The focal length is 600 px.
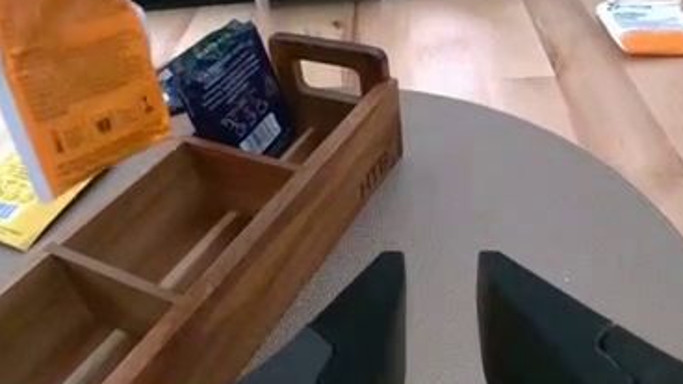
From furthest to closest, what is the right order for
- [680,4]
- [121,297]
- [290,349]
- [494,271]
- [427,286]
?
[680,4]
[427,286]
[121,297]
[494,271]
[290,349]

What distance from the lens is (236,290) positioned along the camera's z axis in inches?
8.93

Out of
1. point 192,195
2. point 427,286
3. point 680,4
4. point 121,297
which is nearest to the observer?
point 121,297

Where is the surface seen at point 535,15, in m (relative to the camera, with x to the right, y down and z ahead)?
(0.151, -0.137, 0.452)

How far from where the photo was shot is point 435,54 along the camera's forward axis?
1.391ft

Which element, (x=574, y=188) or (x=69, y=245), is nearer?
(x=69, y=245)

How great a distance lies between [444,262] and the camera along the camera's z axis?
0.895 feet

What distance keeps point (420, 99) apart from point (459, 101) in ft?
0.08

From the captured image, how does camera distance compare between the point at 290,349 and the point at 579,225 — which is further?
the point at 579,225

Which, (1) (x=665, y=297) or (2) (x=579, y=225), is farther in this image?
(2) (x=579, y=225)

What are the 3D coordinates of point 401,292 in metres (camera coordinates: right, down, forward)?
(0.009, 0.015, 0.089)

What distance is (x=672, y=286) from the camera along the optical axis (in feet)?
0.80

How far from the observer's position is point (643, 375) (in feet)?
0.20

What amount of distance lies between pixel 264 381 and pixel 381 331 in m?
0.02

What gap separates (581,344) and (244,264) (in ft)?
0.56

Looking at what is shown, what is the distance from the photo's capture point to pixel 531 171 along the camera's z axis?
312mm

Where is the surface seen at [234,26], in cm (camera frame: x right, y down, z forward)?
(-5.2, -8.2, 30.2)

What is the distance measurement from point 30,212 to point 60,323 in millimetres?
108

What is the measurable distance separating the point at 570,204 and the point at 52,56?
230mm

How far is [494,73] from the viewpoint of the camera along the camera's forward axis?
39.4 cm

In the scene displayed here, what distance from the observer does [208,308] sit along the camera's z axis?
21.5 centimetres

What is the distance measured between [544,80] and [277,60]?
17.5 centimetres

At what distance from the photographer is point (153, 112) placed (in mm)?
228
